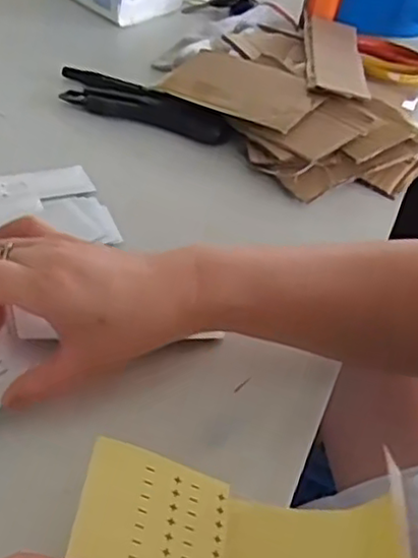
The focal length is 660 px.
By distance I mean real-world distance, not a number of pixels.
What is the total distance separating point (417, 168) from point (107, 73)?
0.295 metres

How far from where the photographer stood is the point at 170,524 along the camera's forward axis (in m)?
0.306

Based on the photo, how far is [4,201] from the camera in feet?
1.633

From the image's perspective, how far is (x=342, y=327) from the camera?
384mm

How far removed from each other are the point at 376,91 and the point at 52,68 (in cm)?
32.0

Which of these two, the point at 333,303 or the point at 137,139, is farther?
the point at 137,139

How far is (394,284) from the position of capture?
0.383 metres

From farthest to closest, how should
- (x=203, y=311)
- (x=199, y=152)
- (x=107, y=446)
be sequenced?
1. (x=199, y=152)
2. (x=203, y=311)
3. (x=107, y=446)

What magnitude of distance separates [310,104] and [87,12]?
305 mm

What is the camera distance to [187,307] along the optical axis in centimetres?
35.0

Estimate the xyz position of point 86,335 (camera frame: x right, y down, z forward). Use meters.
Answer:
(-0.063, 0.029, 0.332)

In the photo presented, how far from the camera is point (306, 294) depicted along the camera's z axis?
1.210 ft

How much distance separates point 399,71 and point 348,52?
57 mm

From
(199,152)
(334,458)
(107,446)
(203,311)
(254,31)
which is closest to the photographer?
(107,446)

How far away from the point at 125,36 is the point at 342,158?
0.293 meters

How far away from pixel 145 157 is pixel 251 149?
91mm

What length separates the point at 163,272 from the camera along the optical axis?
1.156 feet

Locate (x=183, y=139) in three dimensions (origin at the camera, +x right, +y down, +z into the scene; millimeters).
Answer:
(-25, -122, 604)

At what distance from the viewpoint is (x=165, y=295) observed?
345 millimetres

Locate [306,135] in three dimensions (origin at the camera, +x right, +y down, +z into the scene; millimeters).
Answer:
(78, -116, 579)

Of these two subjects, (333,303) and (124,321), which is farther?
(333,303)

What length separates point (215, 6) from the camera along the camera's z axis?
0.796m
